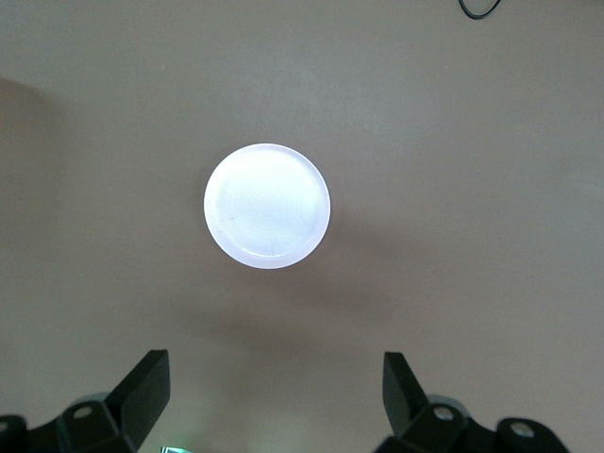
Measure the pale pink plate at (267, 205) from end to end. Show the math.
True size ≈ 18.6 cm
Edges: (222, 161), (312, 251)
Size in the image = √((312 - 222)² + (251 - 161)²) = 127 px
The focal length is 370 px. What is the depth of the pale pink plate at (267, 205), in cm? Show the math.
Distance = focal length · true size / size in the image = 370 · 18.6 / 127 = 54.2 cm
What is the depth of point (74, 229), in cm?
56.7
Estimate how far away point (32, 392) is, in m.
0.63
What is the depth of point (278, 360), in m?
0.60
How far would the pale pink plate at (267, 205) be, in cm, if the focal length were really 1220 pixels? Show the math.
Distance = focal length · true size / size in the image = 1220 · 18.6 / 127 = 178.7 cm
